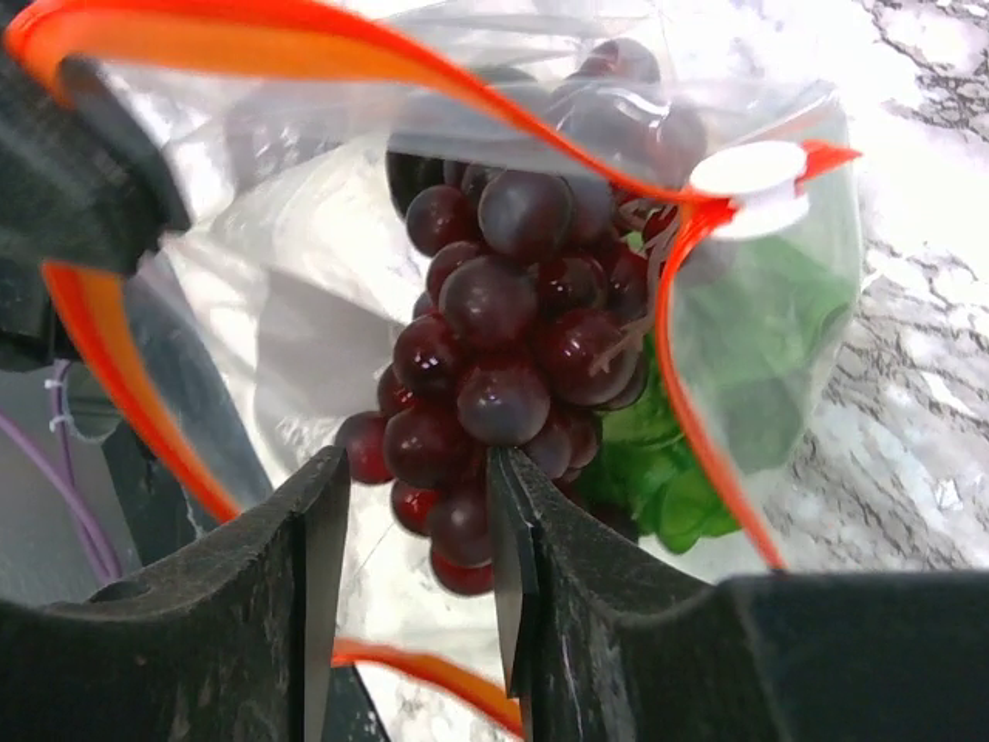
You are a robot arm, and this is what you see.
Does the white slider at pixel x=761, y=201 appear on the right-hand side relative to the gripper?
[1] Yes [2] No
[1] Yes

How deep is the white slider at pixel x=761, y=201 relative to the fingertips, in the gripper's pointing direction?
0.9 inches

